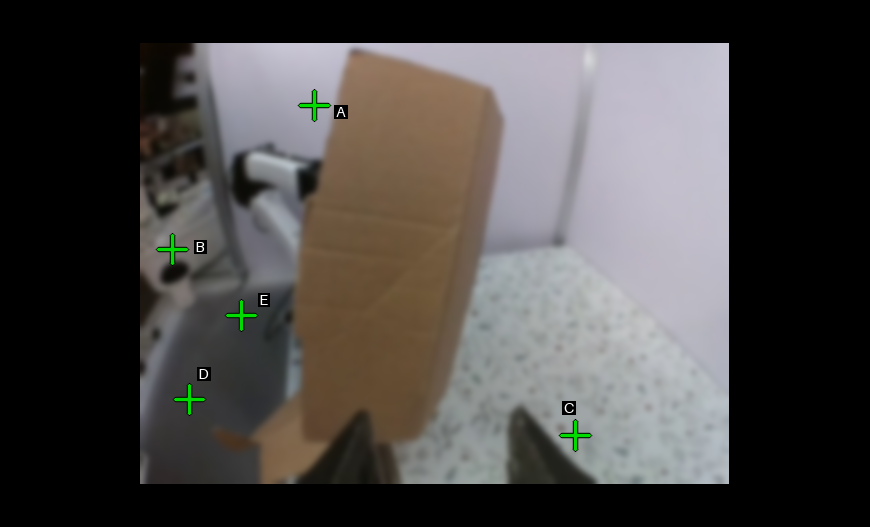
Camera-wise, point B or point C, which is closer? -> Point C.
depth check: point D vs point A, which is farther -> Point A.
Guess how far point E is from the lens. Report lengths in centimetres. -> 65.8 cm.
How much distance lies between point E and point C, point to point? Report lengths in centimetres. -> 76.1 cm.
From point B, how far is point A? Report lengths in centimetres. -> 56.6 cm.
